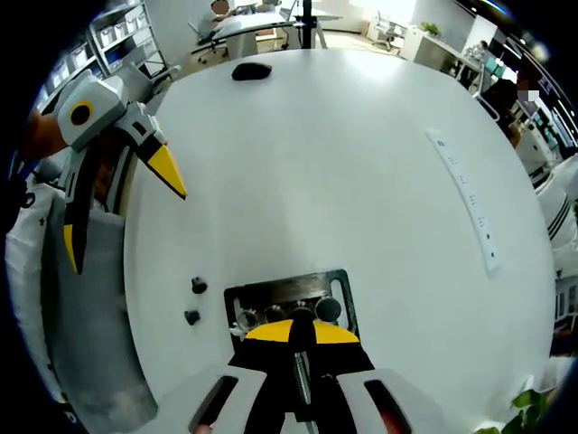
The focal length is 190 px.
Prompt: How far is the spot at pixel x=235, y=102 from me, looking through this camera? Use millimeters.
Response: 302 millimeters from the camera.

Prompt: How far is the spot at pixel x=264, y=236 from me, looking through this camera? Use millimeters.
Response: 219 millimeters from the camera.

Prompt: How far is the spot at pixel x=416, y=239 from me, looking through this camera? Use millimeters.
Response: 219 millimeters from the camera.

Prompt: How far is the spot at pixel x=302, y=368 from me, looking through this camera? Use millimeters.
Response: 140 millimeters from the camera.

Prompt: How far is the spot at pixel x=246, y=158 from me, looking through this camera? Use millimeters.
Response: 254 millimeters from the camera.

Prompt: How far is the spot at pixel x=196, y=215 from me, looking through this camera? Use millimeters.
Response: 228 millimeters from the camera.

